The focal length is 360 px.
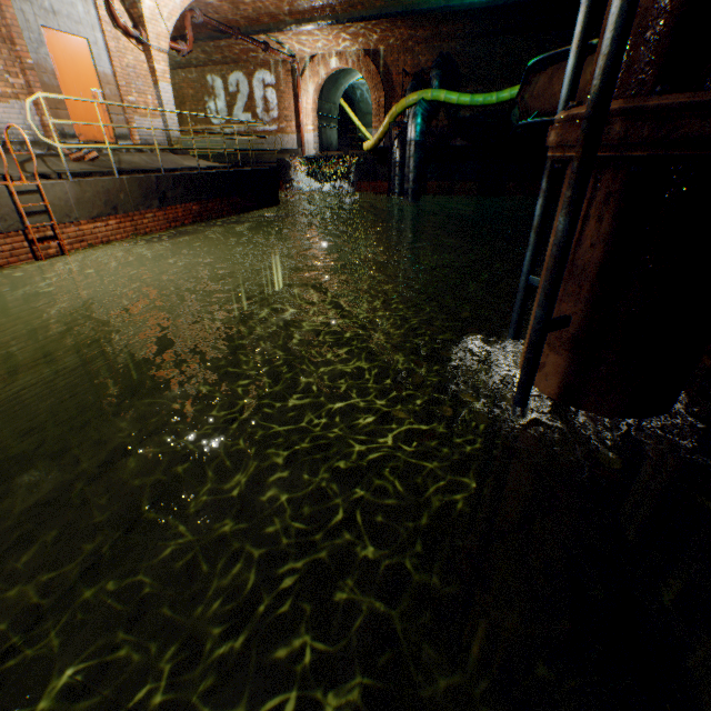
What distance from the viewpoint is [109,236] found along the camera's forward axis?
24.3 feet

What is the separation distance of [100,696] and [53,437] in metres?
4.46

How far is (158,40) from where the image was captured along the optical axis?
386 inches

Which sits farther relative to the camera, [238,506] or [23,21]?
[23,21]

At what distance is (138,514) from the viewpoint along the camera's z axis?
6.21m

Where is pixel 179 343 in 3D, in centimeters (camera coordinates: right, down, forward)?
(-477, -32, 963)

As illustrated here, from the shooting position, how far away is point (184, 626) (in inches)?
196

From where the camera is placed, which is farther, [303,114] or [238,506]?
[303,114]

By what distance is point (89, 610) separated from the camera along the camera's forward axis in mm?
5016

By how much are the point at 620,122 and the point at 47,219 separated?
8181 mm

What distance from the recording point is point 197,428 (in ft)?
26.6

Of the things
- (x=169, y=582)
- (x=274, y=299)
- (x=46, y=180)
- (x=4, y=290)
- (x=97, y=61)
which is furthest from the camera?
(x=274, y=299)

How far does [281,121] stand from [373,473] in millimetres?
18971

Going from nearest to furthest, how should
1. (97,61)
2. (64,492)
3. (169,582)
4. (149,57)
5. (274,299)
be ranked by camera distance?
(169,582) → (64,492) → (97,61) → (149,57) → (274,299)

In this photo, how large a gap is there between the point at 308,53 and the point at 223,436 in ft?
59.0

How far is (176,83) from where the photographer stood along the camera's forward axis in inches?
762

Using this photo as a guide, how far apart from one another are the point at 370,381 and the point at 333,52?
52.0ft

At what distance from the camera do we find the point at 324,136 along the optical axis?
69.5 feet

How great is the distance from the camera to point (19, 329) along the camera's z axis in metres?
6.15

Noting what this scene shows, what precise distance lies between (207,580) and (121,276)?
6358mm

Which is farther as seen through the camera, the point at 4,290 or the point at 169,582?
the point at 4,290

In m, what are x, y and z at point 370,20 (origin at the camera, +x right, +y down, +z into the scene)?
(0.50, -11.23, 11.92)

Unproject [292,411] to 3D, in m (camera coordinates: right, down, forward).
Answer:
(-1.60, 1.43, 9.08)
